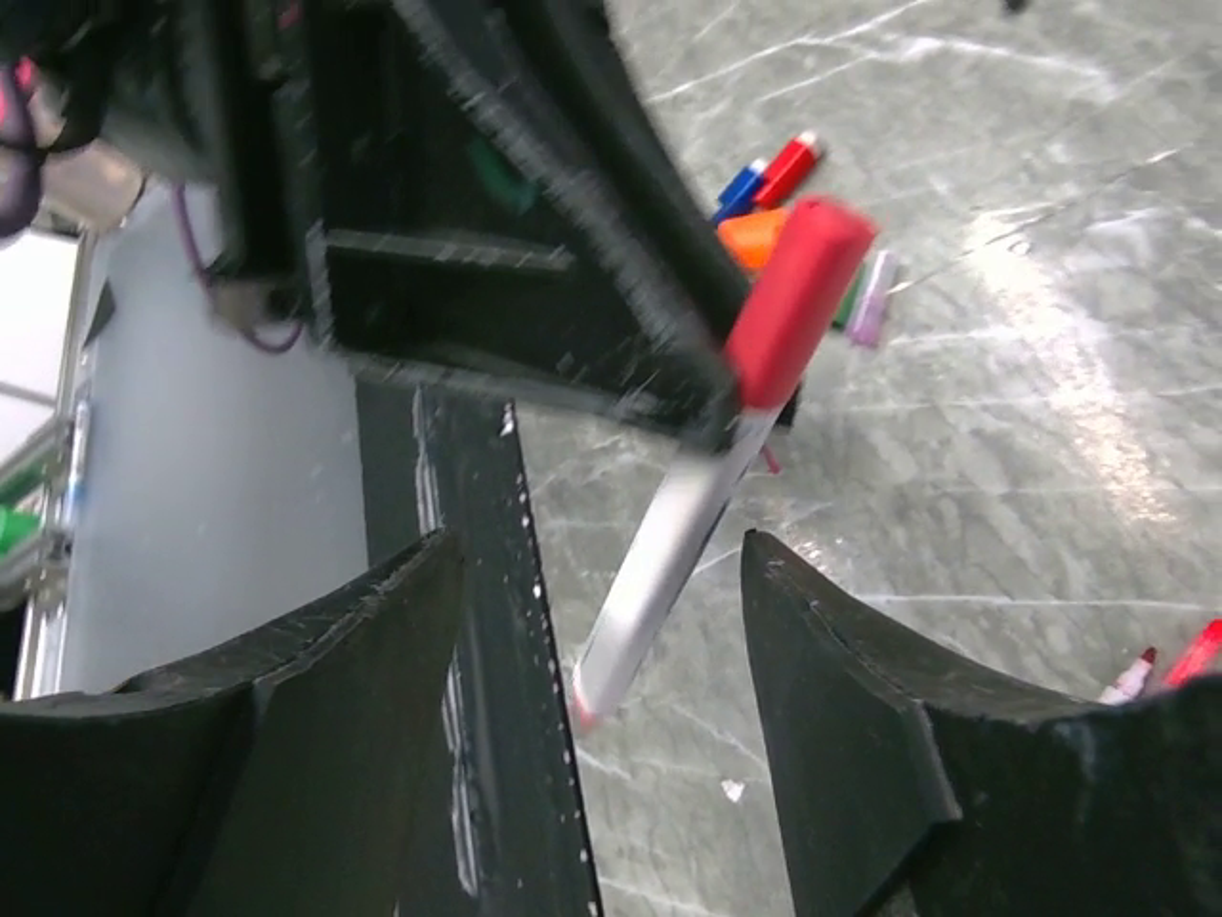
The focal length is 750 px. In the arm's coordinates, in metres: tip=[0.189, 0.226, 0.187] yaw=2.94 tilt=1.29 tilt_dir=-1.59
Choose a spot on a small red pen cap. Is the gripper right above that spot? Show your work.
Small red pen cap: at (825, 239)
Spot straight below the gripper: (856, 640)
Error right in the picture: about 0.061 m, ignoring height (the point only appears left of the landing spot because of the viewpoint)
Error up in the picture: about 0.025 m
Picture right, in the arm's axes = (cos(yaw), sin(yaw)) = (cos(2.94), sin(2.94)) = (-0.980, 0.200)
Picture up, in the arm's axes = (-sin(yaw), cos(yaw)) = (-0.200, -0.980)
Move = error right * picture right + error up * picture up = 0.061 * (-0.980, 0.200) + 0.025 * (-0.200, -0.980) = (-0.065, -0.012) m
Target = tip + move = (0.189, 0.226) + (-0.065, -0.012) = (0.124, 0.214) m
Distance to move = sqrt((-0.065)^2 + (-0.012)^2) = 0.066 m
Lined up (within 0.02 m)? 0.066 >= 0.02, so no
